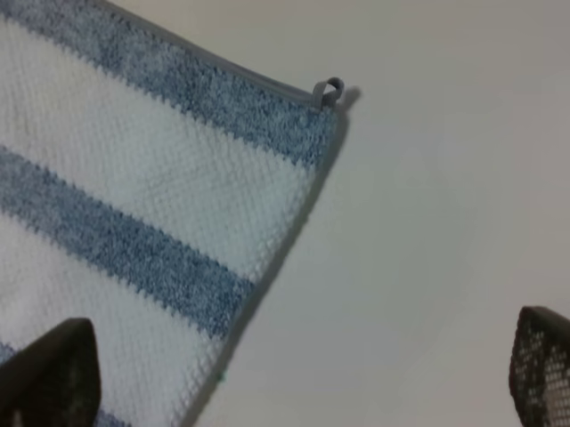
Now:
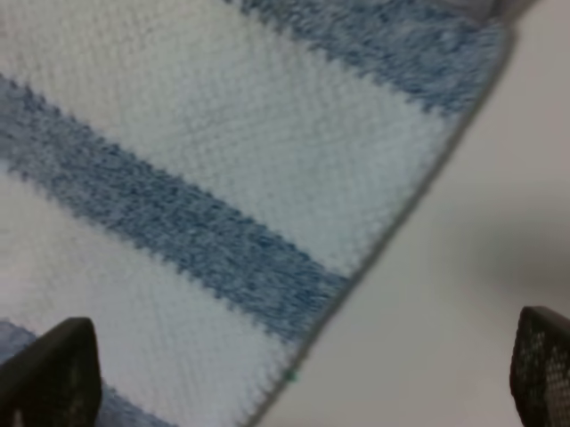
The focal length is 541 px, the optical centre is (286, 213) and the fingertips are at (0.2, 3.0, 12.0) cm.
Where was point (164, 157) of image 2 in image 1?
[131, 207]
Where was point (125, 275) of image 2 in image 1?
[99, 298]
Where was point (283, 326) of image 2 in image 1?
[209, 323]
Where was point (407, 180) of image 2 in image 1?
[287, 208]
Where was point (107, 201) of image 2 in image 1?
[90, 241]
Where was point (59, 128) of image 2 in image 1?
[64, 193]
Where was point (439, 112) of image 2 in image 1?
[302, 164]
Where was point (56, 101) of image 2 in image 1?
[64, 176]
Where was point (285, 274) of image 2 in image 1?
[211, 283]
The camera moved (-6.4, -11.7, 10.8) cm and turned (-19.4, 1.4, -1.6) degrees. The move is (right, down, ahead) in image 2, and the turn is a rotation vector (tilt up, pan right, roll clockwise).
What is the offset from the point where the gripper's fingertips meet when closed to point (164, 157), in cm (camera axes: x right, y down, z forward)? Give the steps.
Same point in image 1: (131, 207)
Lens distortion: small
Without the rotation = (131, 207) rotated by (19.4, -1.4, 1.6) degrees = (109, 10)
Shift in y = 10 - 157 = -147 px
Pixels from centre = 10 - 213 = -203 px
Depth = (focal length * move down - pixels from centre * move ahead) / shift = (541 * (-11.7) - (-203) * 10.8) / (-147) = (-6329.7 - (-2192.4)) / (-147) = -4137.3 / (-147) = 28.1 cm
Right of the camera = (x - centre x) * depth / focal length = (164 - 286) * 28.1 / 541 = -6.3 cm
Down from the camera = (y - centre y) * depth / focal length = (157 - 213) * 28.1 / 541 = -2.9 cm
Offset = (right, down, depth) - fingertips = (-6.3, -2.9, 28.1) - (0.2, 3.0, 12.0) = (-6.5, -5.9, 16.1) cm
Would the fingertips close on that exact spot? no
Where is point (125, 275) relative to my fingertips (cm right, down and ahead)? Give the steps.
Same point in image 1: (99, 298)
Lens distortion: small
Without the rotation = (99, 298) rotated by (19.4, -1.4, 1.6) degrees = (83, 107)
Shift in y = 107 - 275 = -168 px
Pixels from centre = 107 - 213 = -106 px
Depth = (focal length * move down - pixels from centre * move ahead) / shift = (541 * (-11.7) - (-106) * 10.8) / (-168) = (-6329.7 - (-1144.8)) / (-168) = -5184.9 / (-168) = 30.9 cm
Right of the camera = (x - centre x) * depth / focal length = (125 - 286) * 30.9 / 541 = -9.2 cm
Down from the camera = (y - centre y) * depth / focal length = (275 - 213) * 30.9 / 541 = 3.5 cm
Offset = (right, down, depth) - fingertips = (-9.2, 3.5, 30.9) - (0.2, 3.0, 12.0) = (-9.4, 0.5, 18.9) cm
Would the fingertips close on that exact spot? no
